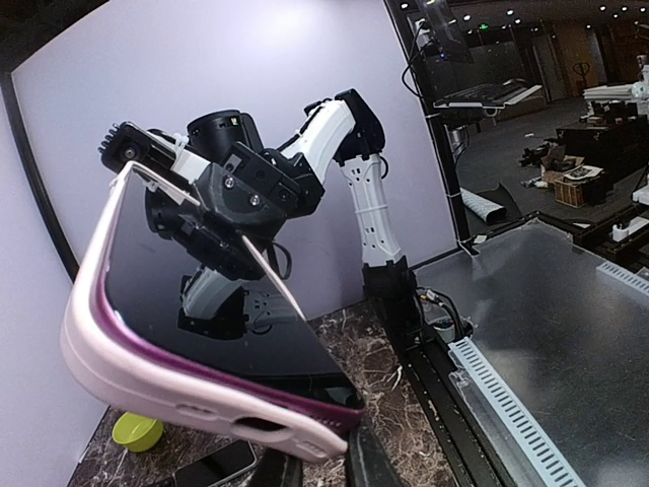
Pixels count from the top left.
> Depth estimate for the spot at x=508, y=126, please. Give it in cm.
approximately 528.3 centimetres
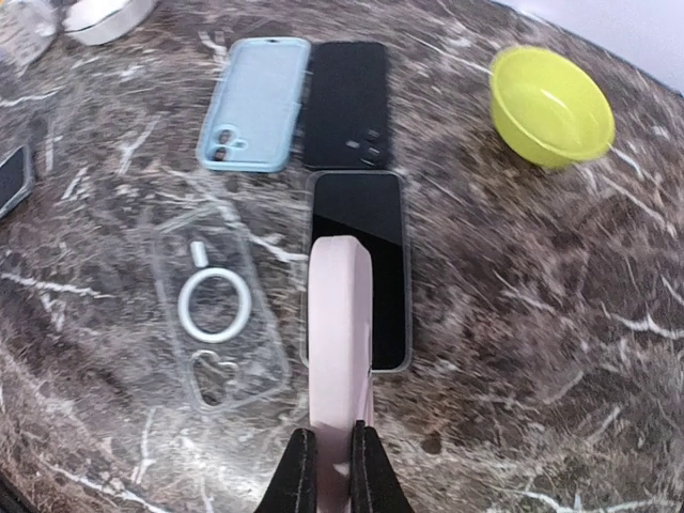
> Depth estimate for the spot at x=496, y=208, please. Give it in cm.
approximately 26.6 centimetres
